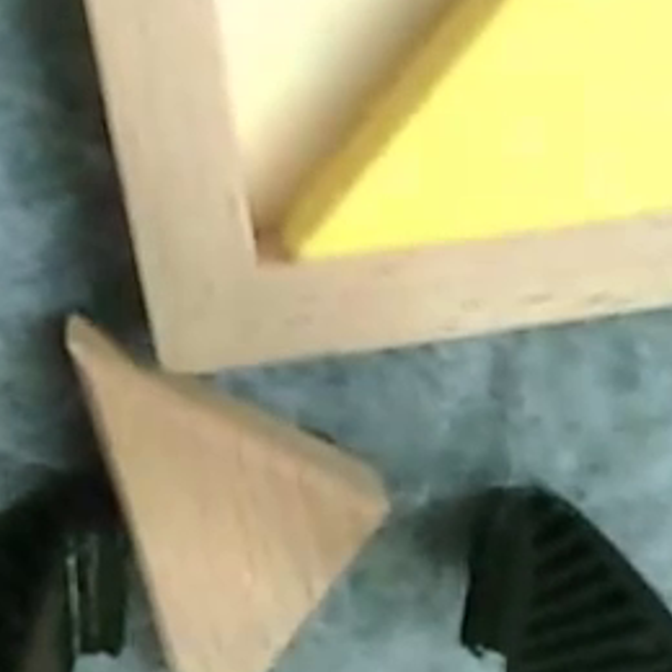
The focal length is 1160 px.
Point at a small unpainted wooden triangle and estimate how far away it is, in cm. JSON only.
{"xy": [246, 513], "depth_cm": 10.7}
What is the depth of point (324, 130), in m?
0.10
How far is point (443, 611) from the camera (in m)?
0.12
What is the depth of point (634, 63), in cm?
9.0
